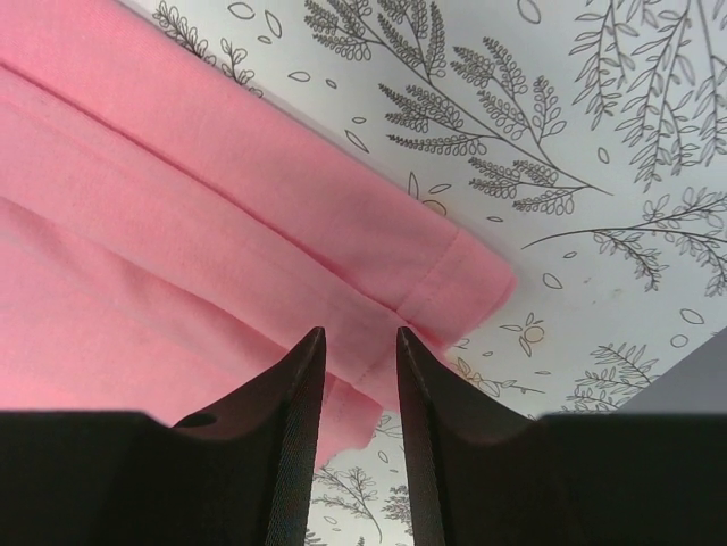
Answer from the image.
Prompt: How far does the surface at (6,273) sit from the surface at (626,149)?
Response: distance from the surface at (626,149) to the surface at (6,273) is roughly 213 millimeters

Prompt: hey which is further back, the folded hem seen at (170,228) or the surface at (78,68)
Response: Comparing the surface at (78,68) and the folded hem seen at (170,228), the more distant object is the folded hem seen at (170,228).

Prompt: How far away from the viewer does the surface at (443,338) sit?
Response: From the lens, the surface at (443,338) is about 159 millimeters away.

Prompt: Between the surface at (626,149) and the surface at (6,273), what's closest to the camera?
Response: Weighing the surface at (626,149) against the surface at (6,273) for camera distance, the nearer is the surface at (626,149).

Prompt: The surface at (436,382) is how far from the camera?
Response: The photo places the surface at (436,382) at a depth of 96 millimeters.

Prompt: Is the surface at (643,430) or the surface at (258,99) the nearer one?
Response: Looking at the surface at (643,430) and the surface at (258,99), what sits nearer the lens is the surface at (643,430).

